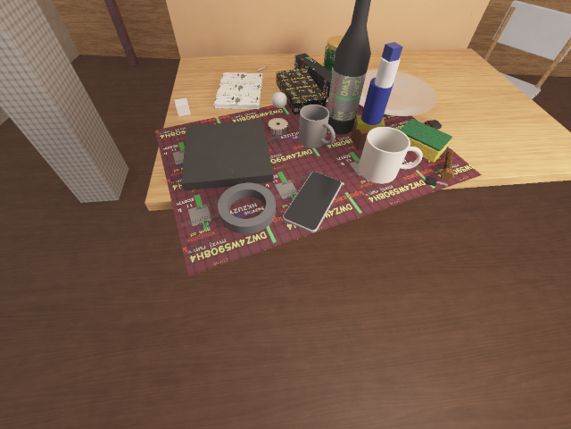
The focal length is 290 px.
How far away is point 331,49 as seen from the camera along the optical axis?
84.0 centimetres

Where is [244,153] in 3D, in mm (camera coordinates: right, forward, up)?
(-93, 656, 140)

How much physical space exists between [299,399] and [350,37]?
1.27 meters

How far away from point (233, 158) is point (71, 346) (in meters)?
1.28

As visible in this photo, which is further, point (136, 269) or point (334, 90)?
point (136, 269)

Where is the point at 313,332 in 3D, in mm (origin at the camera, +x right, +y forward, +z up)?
(132, 1350, -552)

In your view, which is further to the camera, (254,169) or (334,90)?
(334,90)

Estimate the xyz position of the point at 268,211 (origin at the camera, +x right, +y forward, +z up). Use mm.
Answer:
(-32, 552, 6)

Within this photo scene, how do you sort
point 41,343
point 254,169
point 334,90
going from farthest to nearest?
point 41,343, point 334,90, point 254,169

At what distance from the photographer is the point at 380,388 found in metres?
1.21

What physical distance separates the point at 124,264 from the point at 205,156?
1202 mm

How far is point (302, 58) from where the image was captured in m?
0.91

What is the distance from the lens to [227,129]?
71.0 cm

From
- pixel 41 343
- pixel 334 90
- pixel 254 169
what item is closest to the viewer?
pixel 254 169

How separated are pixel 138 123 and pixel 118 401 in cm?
196.1

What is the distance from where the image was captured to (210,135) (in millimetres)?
694

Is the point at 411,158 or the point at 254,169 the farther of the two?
the point at 411,158

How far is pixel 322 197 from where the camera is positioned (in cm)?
59.7

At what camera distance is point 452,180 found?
64.9cm

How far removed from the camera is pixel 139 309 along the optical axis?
1.40m

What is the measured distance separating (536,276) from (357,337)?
1071 mm

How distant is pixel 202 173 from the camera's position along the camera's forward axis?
61.2cm

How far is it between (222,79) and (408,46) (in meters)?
0.73
